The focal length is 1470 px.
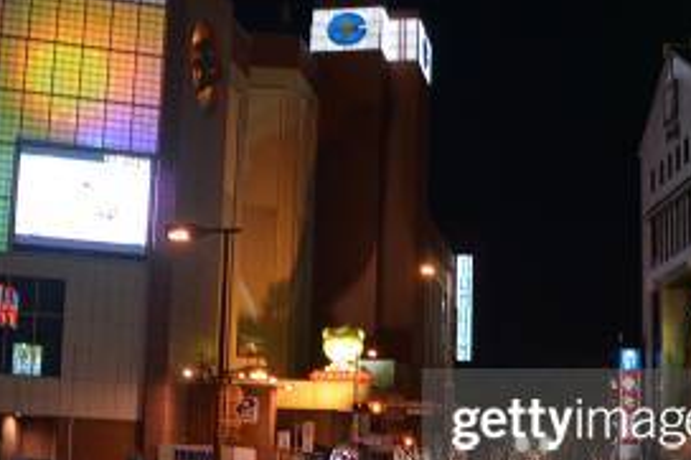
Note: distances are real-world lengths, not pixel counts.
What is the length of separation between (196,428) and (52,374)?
27.5ft

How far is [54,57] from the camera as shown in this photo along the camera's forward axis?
7209cm

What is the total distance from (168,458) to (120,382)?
1959cm

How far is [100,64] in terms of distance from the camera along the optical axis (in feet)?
240

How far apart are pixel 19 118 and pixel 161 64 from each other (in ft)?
26.2

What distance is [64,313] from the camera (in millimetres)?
69216

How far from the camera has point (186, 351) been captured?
73578 millimetres

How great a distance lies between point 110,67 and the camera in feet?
241

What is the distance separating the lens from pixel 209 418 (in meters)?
73.3

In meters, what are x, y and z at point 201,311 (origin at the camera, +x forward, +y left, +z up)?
(75.97, 7.45, -4.21)

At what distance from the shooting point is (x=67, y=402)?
225 ft

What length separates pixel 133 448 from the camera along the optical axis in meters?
69.7

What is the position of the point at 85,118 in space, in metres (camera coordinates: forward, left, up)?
(72.26, 12.85, 5.51)

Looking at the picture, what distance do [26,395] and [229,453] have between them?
32.3 ft

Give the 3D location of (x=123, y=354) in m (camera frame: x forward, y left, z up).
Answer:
(69.96, 10.65, -5.96)

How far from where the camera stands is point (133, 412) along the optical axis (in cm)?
6990

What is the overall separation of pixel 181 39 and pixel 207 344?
15.8m
